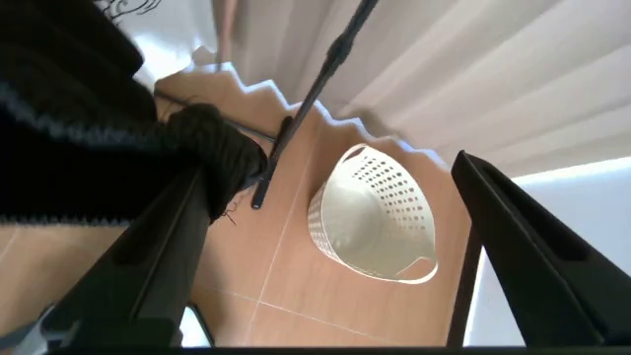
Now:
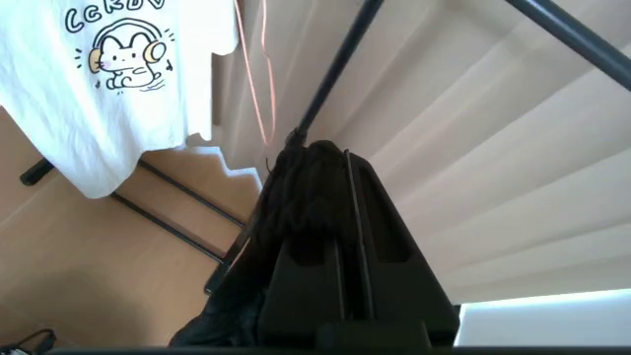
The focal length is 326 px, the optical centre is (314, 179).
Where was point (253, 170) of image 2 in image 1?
[271, 82]
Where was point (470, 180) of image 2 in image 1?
[520, 64]
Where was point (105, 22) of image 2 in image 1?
out of view
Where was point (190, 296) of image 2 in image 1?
[238, 214]
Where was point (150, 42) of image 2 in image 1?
out of view
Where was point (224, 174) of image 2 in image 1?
[241, 90]
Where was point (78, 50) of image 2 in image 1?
out of view
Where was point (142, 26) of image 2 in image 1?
out of view
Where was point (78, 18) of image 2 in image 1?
out of view
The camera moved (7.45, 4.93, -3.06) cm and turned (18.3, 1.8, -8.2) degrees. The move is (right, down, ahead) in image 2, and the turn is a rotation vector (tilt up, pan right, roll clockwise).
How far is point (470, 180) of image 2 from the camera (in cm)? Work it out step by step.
Same point in image 1: (520, 64)
Lens distortion: small
Without the rotation = (520, 64) rotated by (-18.3, -1.8, 8.2) degrees = (504, 201)
Disparity in x = 504 - 470 = 34 px
Pixels from centre = 504 - 314 = 190 px
Depth = (focal length * move right - pixels from centre * move ahead) / disparity = (326 * 7.45 - 190 * (-3.06)) / 34 = (2428.7 - (-581.4)) / 34 = 3010.1 / 34 = 88.5 cm
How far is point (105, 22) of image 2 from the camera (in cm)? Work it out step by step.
Same point in image 1: out of view, so can't triangulate
Estimated depth ≈ 57.7 cm
